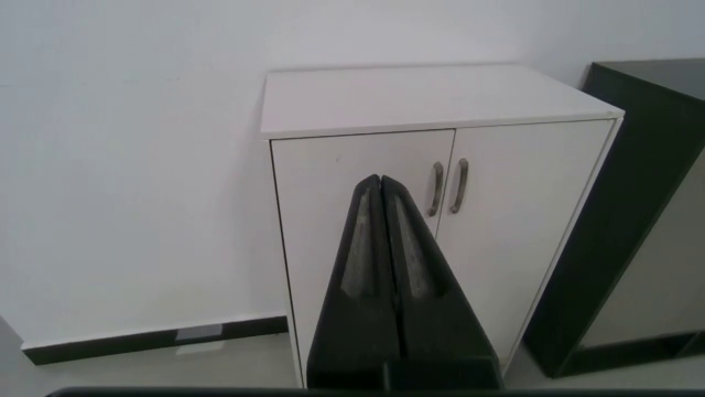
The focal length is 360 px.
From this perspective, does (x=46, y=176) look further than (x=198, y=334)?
No

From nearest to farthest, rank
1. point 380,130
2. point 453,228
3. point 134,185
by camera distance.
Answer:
point 380,130, point 453,228, point 134,185

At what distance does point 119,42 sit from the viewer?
1.986 ft

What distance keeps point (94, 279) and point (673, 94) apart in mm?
1285

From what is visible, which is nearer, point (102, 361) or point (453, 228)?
point (453, 228)

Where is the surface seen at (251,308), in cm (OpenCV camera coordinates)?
(-28.9, 30.7, 104.2)

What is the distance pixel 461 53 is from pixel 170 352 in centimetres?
110.4

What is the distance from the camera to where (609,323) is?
87.6 cm

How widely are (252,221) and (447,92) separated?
0.531 m

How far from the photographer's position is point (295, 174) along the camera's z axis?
0.498m

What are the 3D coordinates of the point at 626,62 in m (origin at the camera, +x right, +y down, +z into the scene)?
(0.606, -0.308, 0.783)

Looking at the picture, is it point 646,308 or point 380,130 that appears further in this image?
point 646,308

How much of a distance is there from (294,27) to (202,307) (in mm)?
775

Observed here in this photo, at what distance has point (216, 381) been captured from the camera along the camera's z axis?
0.951 metres

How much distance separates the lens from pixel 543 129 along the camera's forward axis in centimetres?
53.2

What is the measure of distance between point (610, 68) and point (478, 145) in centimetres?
45.4

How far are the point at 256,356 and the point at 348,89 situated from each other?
2.704ft

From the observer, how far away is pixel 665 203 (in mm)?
654

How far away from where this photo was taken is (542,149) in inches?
21.83

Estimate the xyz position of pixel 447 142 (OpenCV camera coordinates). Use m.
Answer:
(0.138, -0.086, 0.516)

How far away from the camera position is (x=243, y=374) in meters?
1.004

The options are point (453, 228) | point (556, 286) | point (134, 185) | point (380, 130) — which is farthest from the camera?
point (556, 286)

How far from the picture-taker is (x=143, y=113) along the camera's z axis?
2.225 feet
